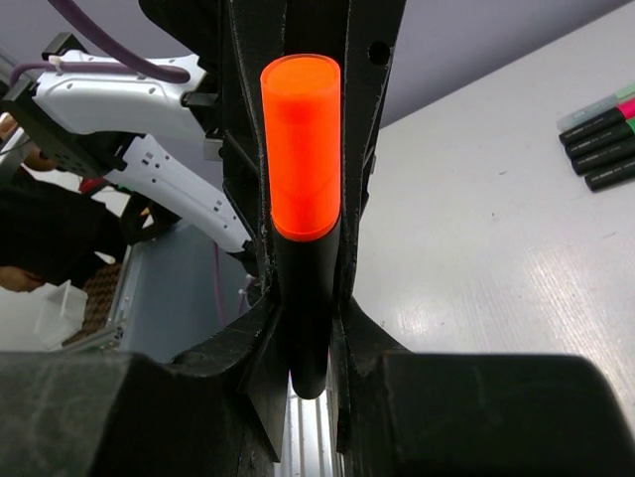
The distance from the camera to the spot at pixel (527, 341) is 0.443 meters.
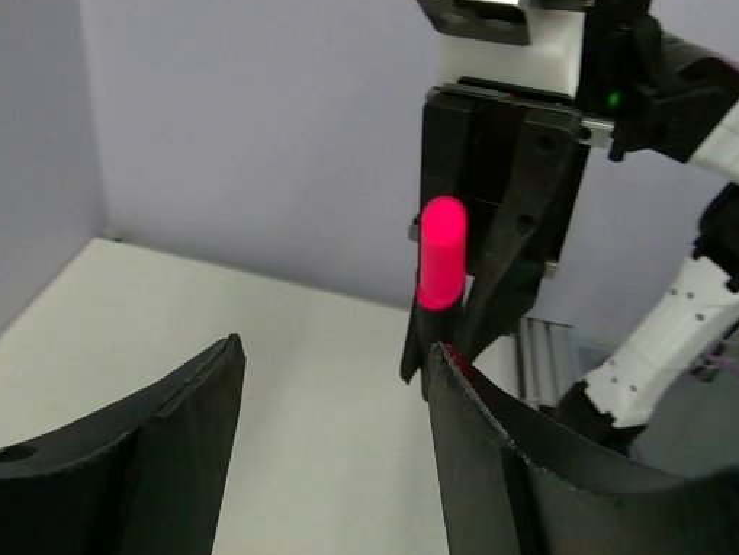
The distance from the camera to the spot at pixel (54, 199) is 0.787 meters.
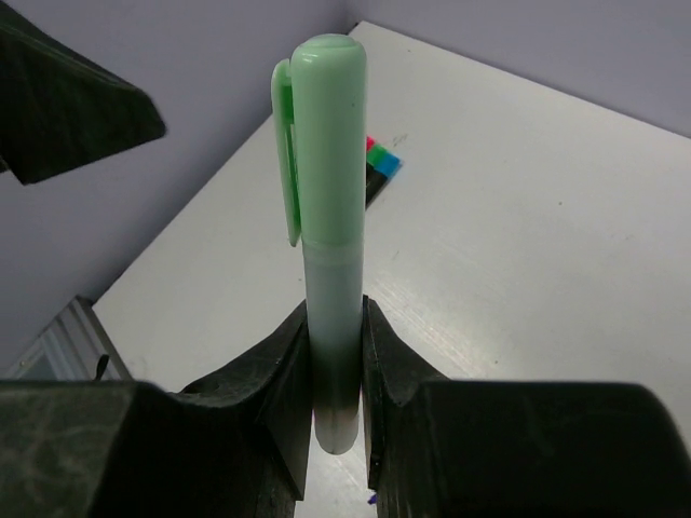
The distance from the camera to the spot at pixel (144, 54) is 0.604 meters.
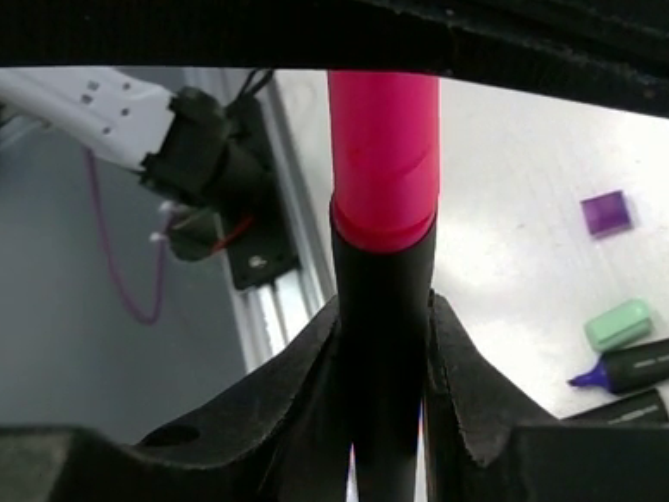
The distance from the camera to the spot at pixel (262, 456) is 0.068 meters.
